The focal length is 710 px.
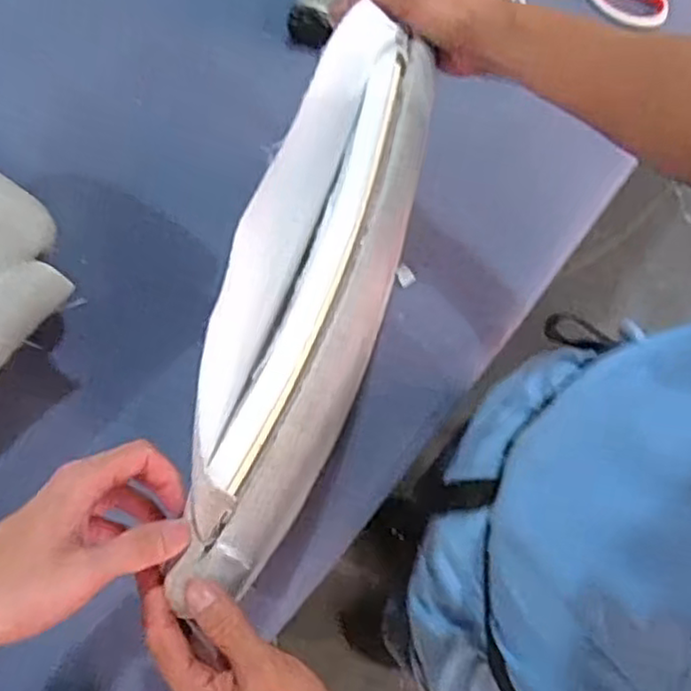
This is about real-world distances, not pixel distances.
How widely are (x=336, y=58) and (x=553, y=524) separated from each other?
0.330m

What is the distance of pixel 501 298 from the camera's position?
2.234 ft

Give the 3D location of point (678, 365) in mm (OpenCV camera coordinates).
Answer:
(161, 10, 356)

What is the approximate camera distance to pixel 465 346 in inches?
26.30

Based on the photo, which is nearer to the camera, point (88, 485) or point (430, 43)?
point (88, 485)

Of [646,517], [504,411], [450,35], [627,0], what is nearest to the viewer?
[646,517]

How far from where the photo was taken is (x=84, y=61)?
71.7cm

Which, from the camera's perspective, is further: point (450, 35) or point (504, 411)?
point (504, 411)

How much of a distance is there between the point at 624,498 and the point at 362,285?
0.203m

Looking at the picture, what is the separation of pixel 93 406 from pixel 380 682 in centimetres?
85.8

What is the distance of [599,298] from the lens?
1506 millimetres

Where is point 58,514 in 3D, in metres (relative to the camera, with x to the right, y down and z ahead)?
(-0.150, 0.088, 0.359)

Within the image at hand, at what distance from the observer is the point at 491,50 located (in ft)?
1.621

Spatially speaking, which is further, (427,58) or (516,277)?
(516,277)

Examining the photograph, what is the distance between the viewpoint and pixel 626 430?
1.193 feet

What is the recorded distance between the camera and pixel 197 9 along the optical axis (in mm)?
722

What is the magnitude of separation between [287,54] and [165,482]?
507 millimetres

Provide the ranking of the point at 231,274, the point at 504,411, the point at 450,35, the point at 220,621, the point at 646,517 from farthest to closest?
the point at 504,411 → the point at 450,35 → the point at 231,274 → the point at 220,621 → the point at 646,517

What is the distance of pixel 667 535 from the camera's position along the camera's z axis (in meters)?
0.306

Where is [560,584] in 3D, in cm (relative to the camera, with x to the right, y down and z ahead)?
(10.6, 11.9, 35.8)

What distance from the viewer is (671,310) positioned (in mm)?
1443

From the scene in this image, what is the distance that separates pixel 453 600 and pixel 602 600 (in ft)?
0.588

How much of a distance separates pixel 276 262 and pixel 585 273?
45.37 inches
